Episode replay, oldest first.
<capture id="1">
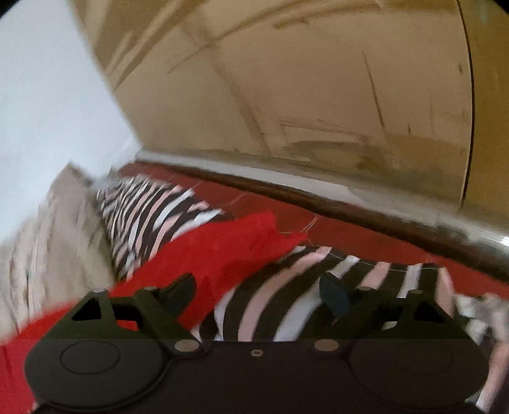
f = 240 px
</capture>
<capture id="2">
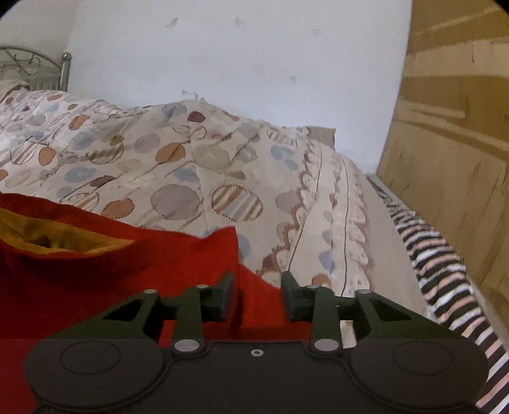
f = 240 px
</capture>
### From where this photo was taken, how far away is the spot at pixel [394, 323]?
Roughly 6.2 centimetres

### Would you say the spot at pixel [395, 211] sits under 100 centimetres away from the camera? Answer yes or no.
Yes

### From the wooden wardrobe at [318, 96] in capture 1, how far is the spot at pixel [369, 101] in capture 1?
Roughly 7.4 centimetres

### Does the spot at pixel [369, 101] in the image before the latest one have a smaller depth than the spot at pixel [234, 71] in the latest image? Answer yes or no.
Yes

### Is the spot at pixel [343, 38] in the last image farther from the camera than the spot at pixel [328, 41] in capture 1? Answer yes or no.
Yes

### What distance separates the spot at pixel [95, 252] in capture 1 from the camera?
Roughly 30.3 centimetres

